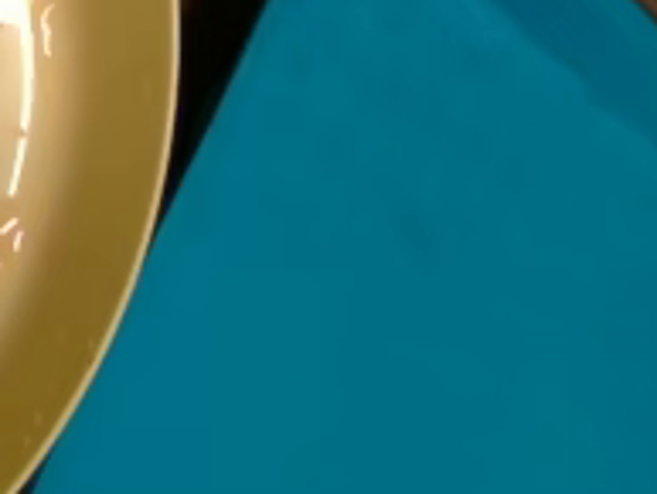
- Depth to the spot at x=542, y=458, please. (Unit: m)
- 0.313 meters.
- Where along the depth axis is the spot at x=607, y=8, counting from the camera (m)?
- 0.268 meters.
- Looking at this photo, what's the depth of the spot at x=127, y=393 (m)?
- 0.214 meters.
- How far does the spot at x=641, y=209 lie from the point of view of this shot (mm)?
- 316 millimeters.
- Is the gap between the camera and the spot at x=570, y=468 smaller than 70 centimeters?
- Yes.
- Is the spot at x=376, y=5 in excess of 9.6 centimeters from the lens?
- Yes.
